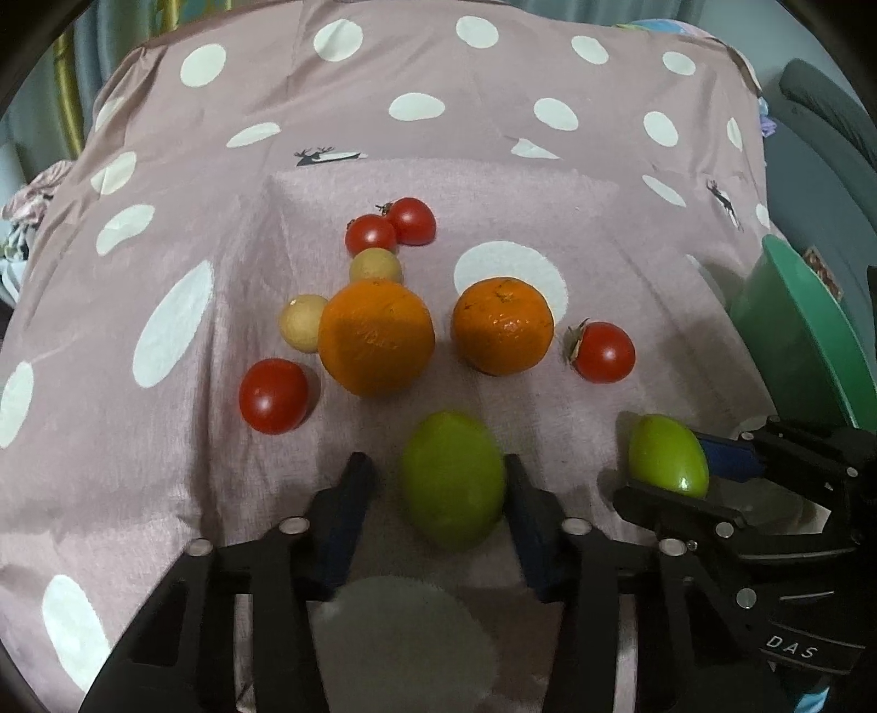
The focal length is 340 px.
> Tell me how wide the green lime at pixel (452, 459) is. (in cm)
That'd be about 3.3 cm.
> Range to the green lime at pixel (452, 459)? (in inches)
Approximately 3.9 in.
